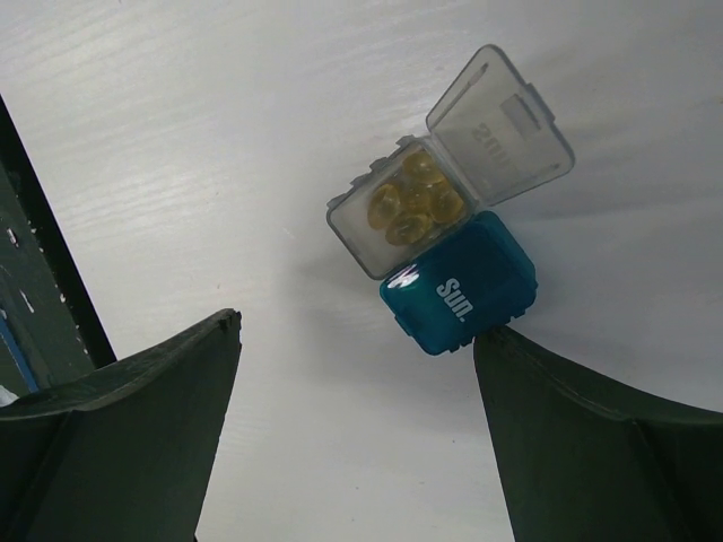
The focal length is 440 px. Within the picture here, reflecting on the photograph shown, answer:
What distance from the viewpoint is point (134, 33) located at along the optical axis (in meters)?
0.16

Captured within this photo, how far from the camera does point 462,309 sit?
123 mm

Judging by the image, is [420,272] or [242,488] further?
[242,488]

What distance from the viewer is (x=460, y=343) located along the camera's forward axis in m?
0.13

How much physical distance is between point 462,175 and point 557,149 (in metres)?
0.03

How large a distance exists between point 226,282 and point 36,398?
0.11 metres

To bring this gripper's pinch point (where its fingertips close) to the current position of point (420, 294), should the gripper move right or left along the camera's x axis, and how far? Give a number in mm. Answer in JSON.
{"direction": "right", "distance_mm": 19}

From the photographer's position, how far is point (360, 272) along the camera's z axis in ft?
0.52

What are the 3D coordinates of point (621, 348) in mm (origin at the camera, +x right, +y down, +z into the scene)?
(80, 24, 136)

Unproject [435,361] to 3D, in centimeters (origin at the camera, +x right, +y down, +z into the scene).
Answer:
(2.6, 3.3, 16.1)

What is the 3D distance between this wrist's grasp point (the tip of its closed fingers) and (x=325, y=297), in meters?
0.02

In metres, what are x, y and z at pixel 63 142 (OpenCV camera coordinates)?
(-0.129, -0.055, 0.188)

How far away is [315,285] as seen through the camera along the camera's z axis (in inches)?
6.62

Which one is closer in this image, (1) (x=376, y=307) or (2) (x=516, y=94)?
(2) (x=516, y=94)

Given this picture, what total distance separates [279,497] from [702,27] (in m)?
0.24

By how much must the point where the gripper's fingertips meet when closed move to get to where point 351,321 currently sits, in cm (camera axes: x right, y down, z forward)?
(-0.1, 0.1, 1.9)

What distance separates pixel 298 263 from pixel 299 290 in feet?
0.04

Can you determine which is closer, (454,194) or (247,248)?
(454,194)

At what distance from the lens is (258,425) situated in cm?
20.8

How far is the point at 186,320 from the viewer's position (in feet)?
0.66

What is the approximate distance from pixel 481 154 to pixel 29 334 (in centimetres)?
26.4

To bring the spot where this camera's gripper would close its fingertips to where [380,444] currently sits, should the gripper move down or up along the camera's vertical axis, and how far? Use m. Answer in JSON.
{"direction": "down", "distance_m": 0.055}

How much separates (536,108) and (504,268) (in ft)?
0.15

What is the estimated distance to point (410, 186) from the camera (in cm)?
12.7

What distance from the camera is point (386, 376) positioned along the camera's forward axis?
17.1 cm

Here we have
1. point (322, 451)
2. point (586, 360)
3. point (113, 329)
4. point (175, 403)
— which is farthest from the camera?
point (113, 329)

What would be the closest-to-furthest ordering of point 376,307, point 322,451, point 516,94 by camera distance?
point 516,94
point 376,307
point 322,451
